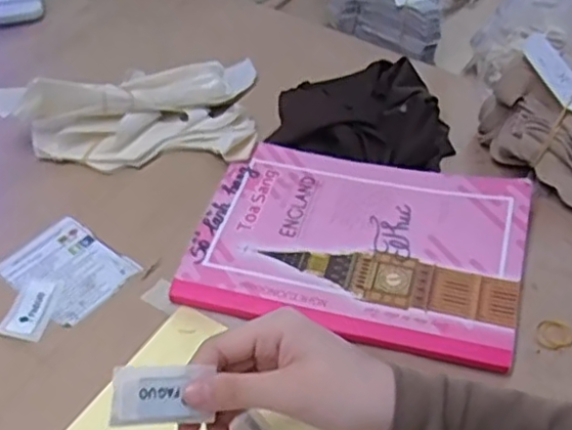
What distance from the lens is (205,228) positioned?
1.723ft

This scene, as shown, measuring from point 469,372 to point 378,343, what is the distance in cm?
6.7

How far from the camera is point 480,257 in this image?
49.8 centimetres

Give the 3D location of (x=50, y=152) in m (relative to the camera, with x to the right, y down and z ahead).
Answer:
(-0.199, -0.051, 0.600)

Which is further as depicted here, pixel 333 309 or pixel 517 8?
pixel 517 8

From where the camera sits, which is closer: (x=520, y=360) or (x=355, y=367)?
(x=355, y=367)

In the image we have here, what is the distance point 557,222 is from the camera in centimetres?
54.4

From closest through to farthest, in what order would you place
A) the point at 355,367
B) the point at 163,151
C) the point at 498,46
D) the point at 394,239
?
the point at 355,367, the point at 394,239, the point at 163,151, the point at 498,46

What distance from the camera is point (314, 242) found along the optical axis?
514 millimetres

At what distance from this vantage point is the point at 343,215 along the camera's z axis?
53.5 cm

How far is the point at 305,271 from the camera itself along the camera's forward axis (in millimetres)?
495

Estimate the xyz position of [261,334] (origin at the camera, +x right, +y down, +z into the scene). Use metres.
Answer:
(-0.013, 0.063, 0.350)

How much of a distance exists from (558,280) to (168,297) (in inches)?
11.64

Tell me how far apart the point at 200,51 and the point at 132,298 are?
325mm

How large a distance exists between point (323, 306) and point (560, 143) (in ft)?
0.780

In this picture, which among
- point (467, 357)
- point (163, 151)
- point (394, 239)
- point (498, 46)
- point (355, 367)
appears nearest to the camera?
point (355, 367)

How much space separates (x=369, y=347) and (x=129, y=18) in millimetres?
482

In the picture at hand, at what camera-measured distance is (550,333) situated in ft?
1.534

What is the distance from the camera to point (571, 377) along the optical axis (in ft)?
1.467

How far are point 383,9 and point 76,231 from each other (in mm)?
394

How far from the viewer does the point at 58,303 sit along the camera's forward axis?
0.499 m

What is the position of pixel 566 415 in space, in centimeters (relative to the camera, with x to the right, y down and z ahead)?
(15.7, 11.1, 35.4)

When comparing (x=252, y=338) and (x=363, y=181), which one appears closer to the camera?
(x=252, y=338)
